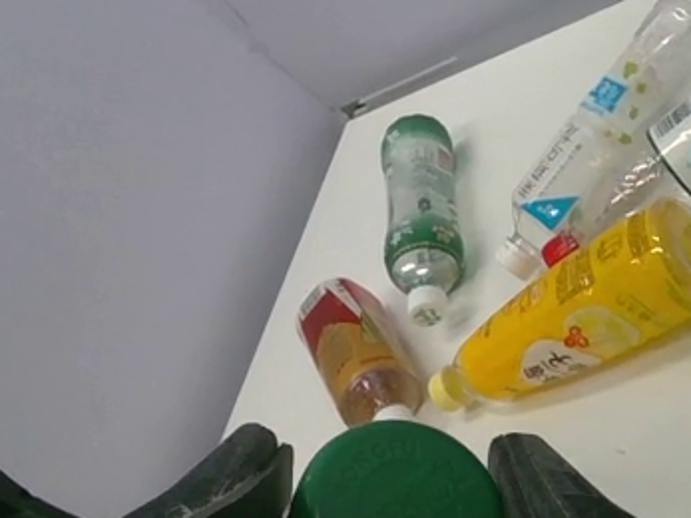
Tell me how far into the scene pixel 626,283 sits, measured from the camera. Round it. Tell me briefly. The camera is separated from pixel 626,283 by 47 cm.
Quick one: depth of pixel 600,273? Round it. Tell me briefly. Seen from the camera, pixel 600,273 lies at a depth of 48 cm.
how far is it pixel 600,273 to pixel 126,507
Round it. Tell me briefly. The Euclidean distance from pixel 600,273 to pixel 126,507 measures 57 cm.
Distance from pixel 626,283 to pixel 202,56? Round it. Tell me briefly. The segment joining pixel 202,56 and pixel 626,283 has a length of 66 cm.
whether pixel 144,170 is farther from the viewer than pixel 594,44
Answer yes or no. yes
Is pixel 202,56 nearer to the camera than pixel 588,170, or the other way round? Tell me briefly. Of the two, pixel 588,170 and pixel 202,56, the one nearest the camera is pixel 588,170.
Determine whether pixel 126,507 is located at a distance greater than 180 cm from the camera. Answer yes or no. no
